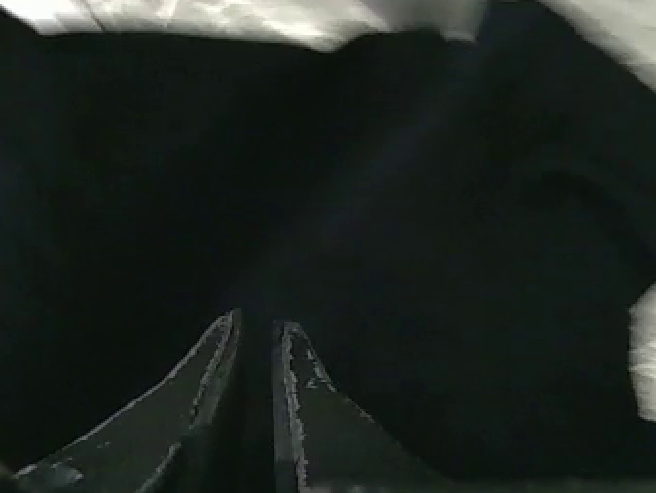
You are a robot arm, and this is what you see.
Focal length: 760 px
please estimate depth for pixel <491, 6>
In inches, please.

9.4 in

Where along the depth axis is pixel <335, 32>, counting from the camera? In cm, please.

29.8 cm

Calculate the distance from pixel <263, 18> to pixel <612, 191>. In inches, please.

6.4 in

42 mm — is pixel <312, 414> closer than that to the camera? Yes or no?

no

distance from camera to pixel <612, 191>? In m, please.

0.234 m

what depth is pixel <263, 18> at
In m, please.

0.320 m

